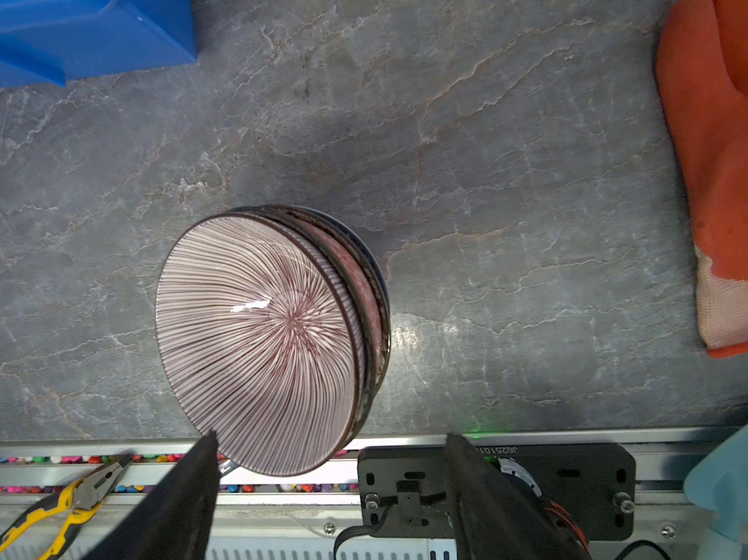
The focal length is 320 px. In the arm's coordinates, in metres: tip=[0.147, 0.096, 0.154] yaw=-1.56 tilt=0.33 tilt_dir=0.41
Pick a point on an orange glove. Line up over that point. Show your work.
Orange glove: at (705, 101)
Where the gripper would land: (338, 396)
Offset right in the picture ≈ 0.192 m
Offset up in the picture ≈ 0.124 m
Picture right, in the arm's axes = (cos(yaw), sin(yaw)) = (cos(-1.56), sin(-1.56)) = (0.011, -1.000)
Picture up, in the arm's axes = (-sin(yaw), cos(yaw)) = (1.000, 0.011)
Move = offset right × picture right + offset up × picture up = 0.192 × (0.011, -1.000) + 0.124 × (1.000, 0.011) = (0.126, -0.191) m
Goal = tip + move = (0.147, 0.096) + (0.126, -0.191) = (0.273, -0.095) m
Distance to move = √(0.126² + (-0.191)²) = 0.229 m
Lined up already (within 0.02 m)? 0.229 ≥ 0.02, so no
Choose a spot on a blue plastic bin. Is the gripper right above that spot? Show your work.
Blue plastic bin: at (92, 48)
Where the gripper would land: (338, 396)
Offset right in the picture ≈ -0.152 m
Offset up in the picture ≈ 0.157 m
Picture right, in the arm's axes = (cos(yaw), sin(yaw)) = (cos(-1.56), sin(-1.56)) = (0.011, -1.000)
Picture up, in the arm's axes = (-sin(yaw), cos(yaw)) = (1.000, 0.011)
Move = offset right × picture right + offset up × picture up = -0.152 × (0.011, -1.000) + 0.157 × (1.000, 0.011) = (0.155, 0.154) m
Goal = tip + move = (0.147, 0.096) + (0.155, 0.154) = (0.302, 0.250) m
Distance to move = √(0.155² + 0.154²) = 0.218 m
Lined up (within 0.02 m)? 0.218 ≥ 0.02, so no
